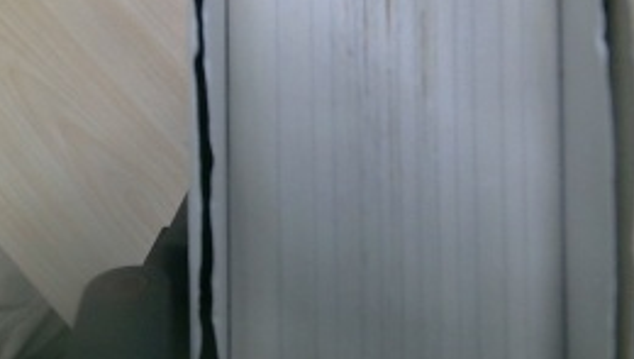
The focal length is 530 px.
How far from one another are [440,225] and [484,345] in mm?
15

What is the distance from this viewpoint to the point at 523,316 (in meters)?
0.063

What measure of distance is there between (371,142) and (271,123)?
1.2 centimetres

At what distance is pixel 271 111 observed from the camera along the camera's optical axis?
0.211 ft

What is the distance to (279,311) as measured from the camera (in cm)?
6.6

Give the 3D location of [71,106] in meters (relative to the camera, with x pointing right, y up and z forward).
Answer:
(-0.135, 0.040, 0.287)

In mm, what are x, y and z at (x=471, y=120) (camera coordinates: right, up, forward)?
(18, 7, 63)

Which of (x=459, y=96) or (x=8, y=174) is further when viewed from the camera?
(x=8, y=174)

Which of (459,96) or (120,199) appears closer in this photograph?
(459,96)

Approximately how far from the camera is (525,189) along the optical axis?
6.3 cm

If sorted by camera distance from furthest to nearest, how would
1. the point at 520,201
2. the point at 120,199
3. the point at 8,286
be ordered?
the point at 8,286, the point at 120,199, the point at 520,201

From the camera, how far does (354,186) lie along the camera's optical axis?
0.064m

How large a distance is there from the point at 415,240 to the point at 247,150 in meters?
0.023

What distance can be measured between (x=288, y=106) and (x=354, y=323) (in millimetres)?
28

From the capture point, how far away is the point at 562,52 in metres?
0.062

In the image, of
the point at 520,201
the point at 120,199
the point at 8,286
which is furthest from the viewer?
the point at 8,286

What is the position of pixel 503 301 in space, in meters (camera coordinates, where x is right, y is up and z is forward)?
(0.022, -0.014, 0.064)

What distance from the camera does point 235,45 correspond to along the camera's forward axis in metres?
0.064

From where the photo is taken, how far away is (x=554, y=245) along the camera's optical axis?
0.063 meters

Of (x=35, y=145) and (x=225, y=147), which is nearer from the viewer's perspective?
(x=225, y=147)

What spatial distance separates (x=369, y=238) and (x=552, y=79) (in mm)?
28

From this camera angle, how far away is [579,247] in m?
0.062

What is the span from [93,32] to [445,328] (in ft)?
0.917
